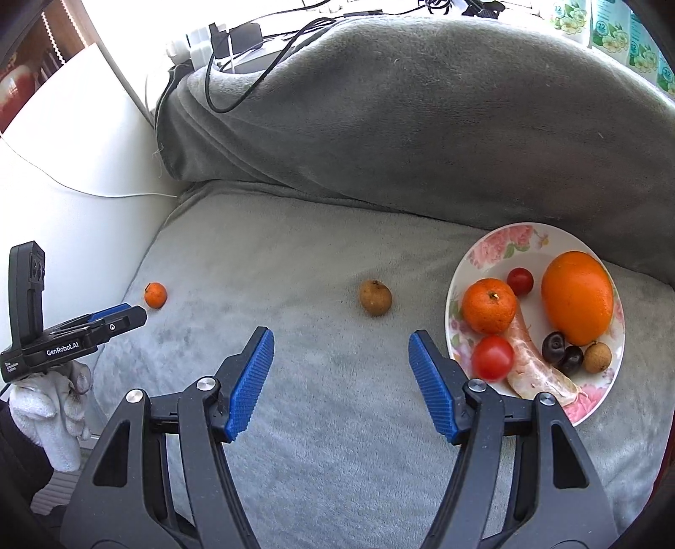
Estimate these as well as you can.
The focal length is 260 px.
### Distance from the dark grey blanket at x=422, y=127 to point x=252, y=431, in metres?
roughly 0.288 m

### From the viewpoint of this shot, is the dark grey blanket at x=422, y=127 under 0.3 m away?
yes

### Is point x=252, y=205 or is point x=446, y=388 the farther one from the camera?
point x=252, y=205

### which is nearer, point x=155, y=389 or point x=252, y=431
point x=252, y=431

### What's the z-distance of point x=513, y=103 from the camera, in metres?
roughly 0.117 m

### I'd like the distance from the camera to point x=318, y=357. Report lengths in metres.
roughly 0.217 m

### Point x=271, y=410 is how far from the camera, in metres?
roughly 0.201 m

